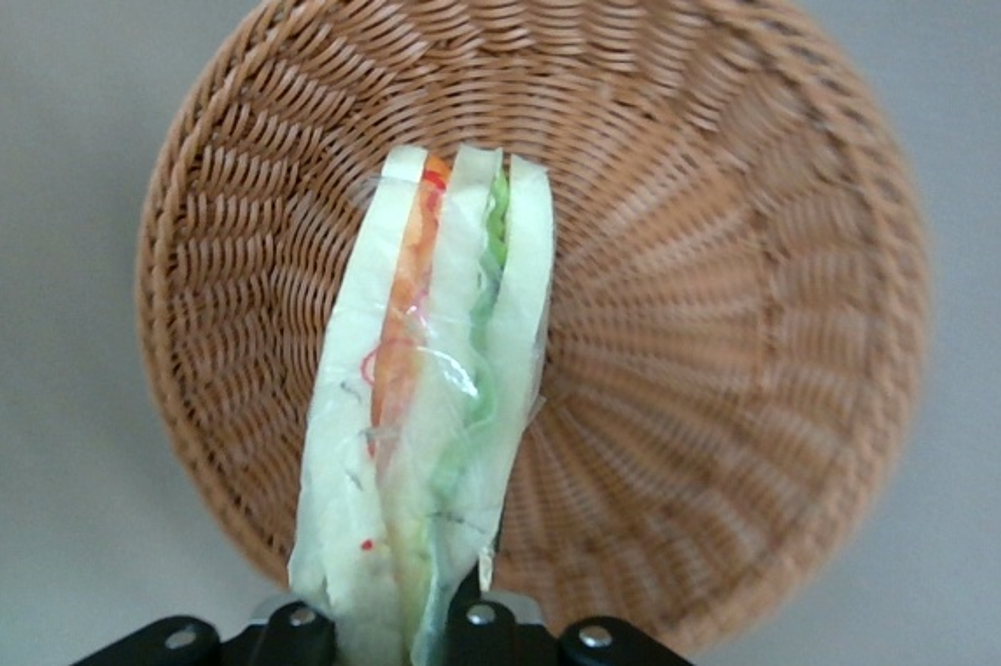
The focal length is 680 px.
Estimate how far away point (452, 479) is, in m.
0.129
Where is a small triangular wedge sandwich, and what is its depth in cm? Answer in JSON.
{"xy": [434, 443], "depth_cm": 13.0}
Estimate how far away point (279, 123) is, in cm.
27.3
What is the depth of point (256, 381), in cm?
31.3
